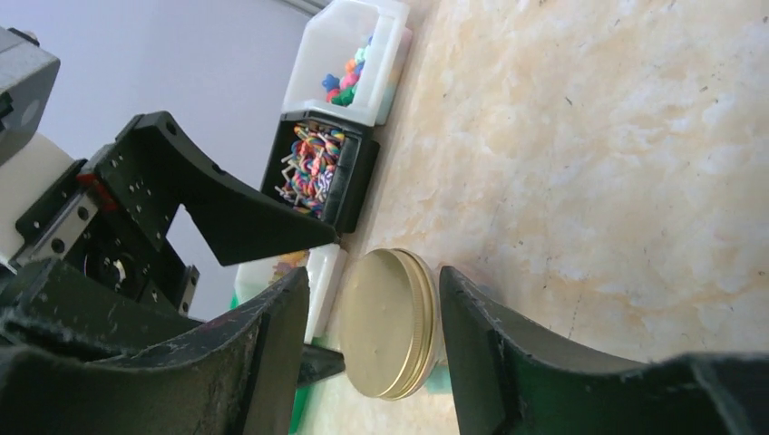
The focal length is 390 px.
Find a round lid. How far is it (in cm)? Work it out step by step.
Pixel: (383, 307)
Endpoints: (382, 249), (382, 393)
Span in the image = 393 - 249 = 144 px
Real span ≈ 7.6 cm
Distance = focal length × real span / span in the image = 390 × 7.6 / 144 = 20.6 cm
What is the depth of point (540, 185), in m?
0.226
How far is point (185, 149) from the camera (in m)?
0.209
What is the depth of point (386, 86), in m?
0.410
